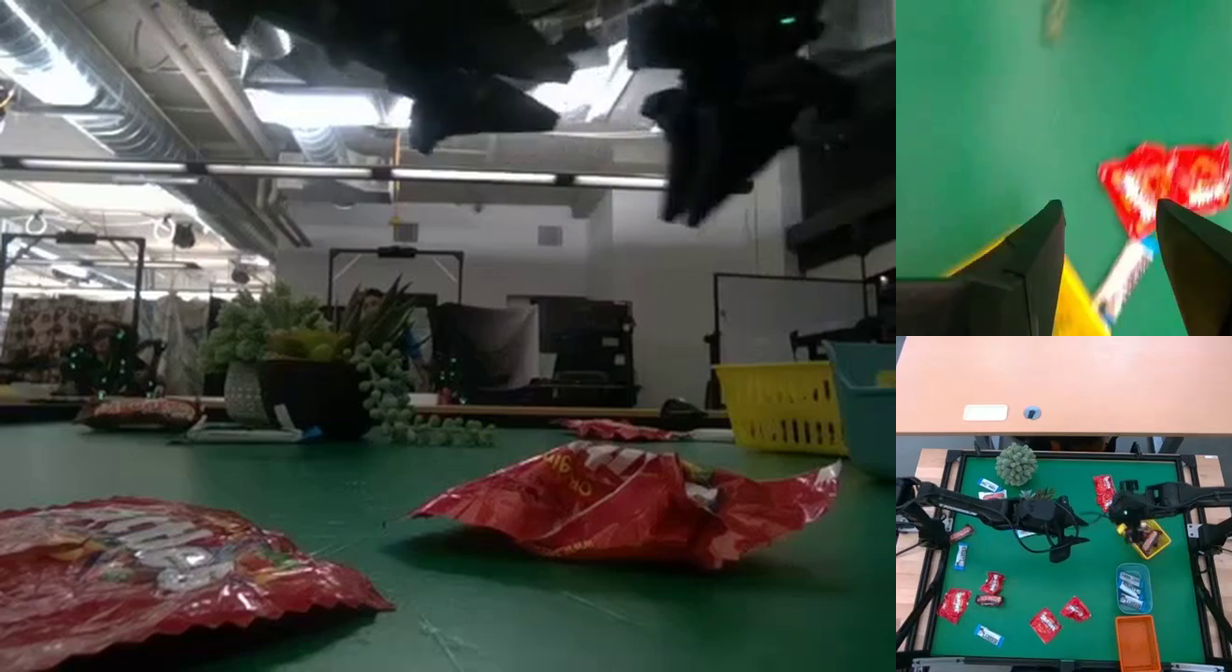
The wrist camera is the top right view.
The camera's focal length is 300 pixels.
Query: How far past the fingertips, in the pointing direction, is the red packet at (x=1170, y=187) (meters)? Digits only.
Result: 0.174
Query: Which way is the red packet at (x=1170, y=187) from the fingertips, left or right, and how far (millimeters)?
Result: 77 right
